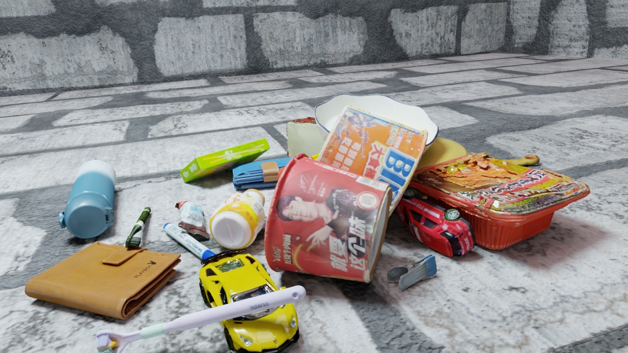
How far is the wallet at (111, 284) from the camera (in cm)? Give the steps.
Opposite edges: (24, 290), (180, 256)
Actual size ≈ 18.0 cm
Size in pixels = √((180 − 24)² + (290 − 256)²) = 160 px
Focal length ≈ 450 px
Distance = focal length × actual size / size in pixels = 450 × 18.0 / 160 = 50.6 cm
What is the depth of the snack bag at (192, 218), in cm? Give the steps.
Opposite edges: (187, 200), (197, 240)
Actual size ≈ 5.8 cm
Size in pixels = √((197 − 187)² + (240 − 200)²) = 41 px
Distance = focal length × actual size / size in pixels = 450 × 5.8 / 41 = 63.7 cm
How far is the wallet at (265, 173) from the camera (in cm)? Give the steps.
Opposite edges: (232, 170), (287, 164)
Actual size ≈ 10.0 cm
Size in pixels = √((287 − 232)² + (170 − 164)²) = 55 px
Distance = focal length × actual size / size in pixels = 450 × 10.0 / 55 = 81.8 cm
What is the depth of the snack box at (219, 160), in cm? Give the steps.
Opposite edges: (180, 173), (269, 145)
Actual size ≈ 17.7 cm
Size in pixels = √((269 − 180)² + (173 − 145)²) = 93 px
Distance = focal length × actual size / size in pixels = 450 × 17.7 / 93 = 85.6 cm
